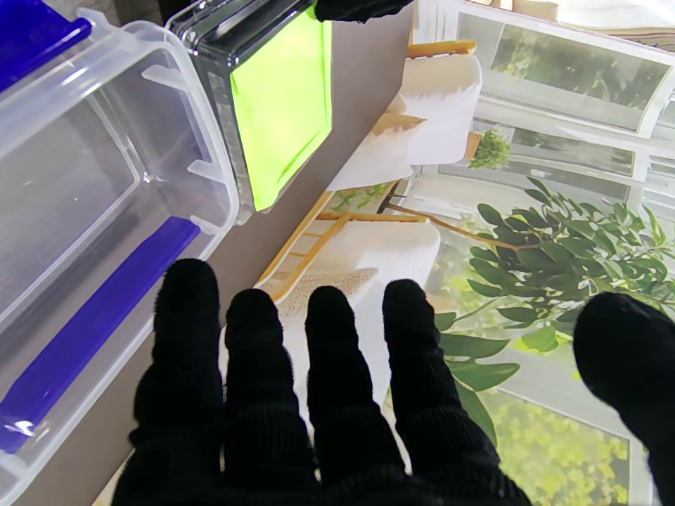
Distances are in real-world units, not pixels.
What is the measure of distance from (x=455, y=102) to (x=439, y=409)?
780mm

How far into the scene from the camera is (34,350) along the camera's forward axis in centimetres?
21.7

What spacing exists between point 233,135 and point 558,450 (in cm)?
39.4

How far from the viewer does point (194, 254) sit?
9.86 inches

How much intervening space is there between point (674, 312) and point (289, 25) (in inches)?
20.34

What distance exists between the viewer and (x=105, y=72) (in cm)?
13.9

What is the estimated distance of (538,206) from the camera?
1.835ft

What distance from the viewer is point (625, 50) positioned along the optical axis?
68.0 centimetres

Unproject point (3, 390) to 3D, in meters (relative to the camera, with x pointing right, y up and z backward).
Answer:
(-0.178, -0.073, -0.202)

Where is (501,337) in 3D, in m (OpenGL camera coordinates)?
(0.178, -0.092, -0.418)

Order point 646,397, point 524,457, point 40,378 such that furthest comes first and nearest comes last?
1. point 524,457
2. point 40,378
3. point 646,397

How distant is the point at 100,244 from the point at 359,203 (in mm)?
396

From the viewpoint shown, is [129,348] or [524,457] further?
[524,457]

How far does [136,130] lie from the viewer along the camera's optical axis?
0.232 metres

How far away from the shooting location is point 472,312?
44.0cm

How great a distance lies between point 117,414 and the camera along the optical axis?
1.117ft

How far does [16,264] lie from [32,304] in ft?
0.097

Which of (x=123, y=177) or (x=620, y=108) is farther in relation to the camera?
(x=620, y=108)

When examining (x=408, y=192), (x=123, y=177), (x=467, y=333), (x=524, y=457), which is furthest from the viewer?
(x=408, y=192)

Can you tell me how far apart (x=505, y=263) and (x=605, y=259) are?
0.131 m

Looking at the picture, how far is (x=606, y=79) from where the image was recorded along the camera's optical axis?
0.707 m

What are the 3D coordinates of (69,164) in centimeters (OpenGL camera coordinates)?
(-14.7, 4.8, -20.7)

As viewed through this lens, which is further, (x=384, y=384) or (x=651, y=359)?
(x=384, y=384)
